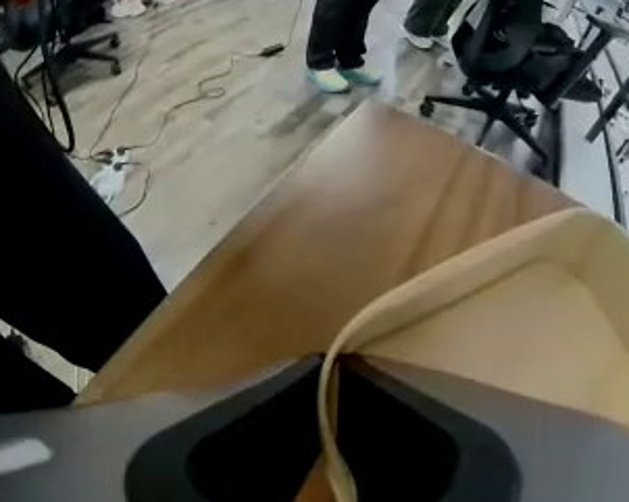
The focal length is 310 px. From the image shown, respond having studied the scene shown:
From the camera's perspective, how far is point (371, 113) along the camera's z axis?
0.210 meters

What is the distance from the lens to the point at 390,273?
152 mm

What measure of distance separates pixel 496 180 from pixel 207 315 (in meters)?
0.189

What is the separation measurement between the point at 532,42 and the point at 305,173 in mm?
1059

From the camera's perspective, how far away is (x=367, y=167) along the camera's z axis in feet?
0.603

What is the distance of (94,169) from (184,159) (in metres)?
0.382

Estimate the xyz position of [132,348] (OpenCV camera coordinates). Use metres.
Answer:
(-0.081, 0.045, 0.130)

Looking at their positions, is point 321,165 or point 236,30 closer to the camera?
point 321,165

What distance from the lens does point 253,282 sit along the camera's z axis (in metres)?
0.148

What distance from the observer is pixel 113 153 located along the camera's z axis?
3.743ft

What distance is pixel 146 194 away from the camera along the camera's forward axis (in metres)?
1.061

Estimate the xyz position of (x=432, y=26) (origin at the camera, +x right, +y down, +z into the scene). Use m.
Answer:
(0.695, -1.341, 1.514)

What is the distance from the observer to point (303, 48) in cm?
155.4

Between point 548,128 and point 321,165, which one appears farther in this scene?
point 548,128

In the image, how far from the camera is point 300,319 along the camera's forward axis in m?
0.141

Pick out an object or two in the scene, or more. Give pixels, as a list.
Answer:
- container [577, 340]

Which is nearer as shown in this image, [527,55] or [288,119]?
[527,55]

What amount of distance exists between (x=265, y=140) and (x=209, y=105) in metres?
0.365
